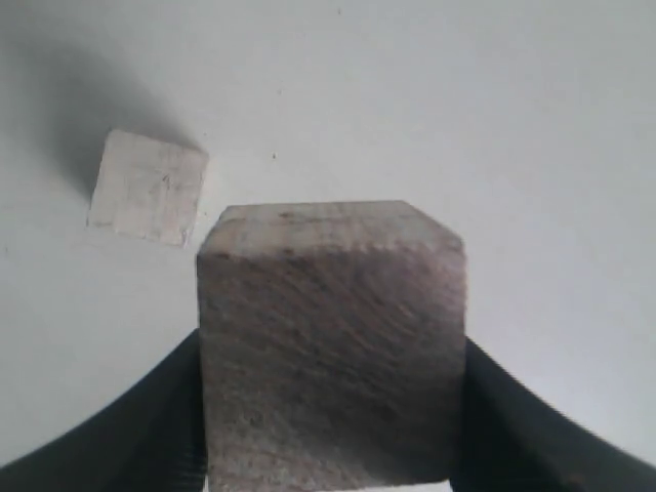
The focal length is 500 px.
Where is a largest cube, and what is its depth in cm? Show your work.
Pixel: (331, 302)
Edges: (201, 350), (465, 342)
Span in the image = sqrt((465 - 201)^2 + (350 - 342)^2) = 264 px
Actual span: about 4.6 cm
Depth = focal length * actual span / span in the image = 500 * 4.6 / 264 = 8.7 cm
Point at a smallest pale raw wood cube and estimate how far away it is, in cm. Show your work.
Pixel: (147, 194)
Edges: (137, 236), (159, 141)
Span in the image = sqrt((159 - 137)^2 + (236 - 141)^2) = 98 px
Actual span: about 4.0 cm
Depth = focal length * actual span / span in the image = 500 * 4.0 / 98 = 20.4 cm
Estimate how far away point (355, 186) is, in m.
0.262
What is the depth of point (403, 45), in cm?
26.1
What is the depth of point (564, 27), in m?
0.283
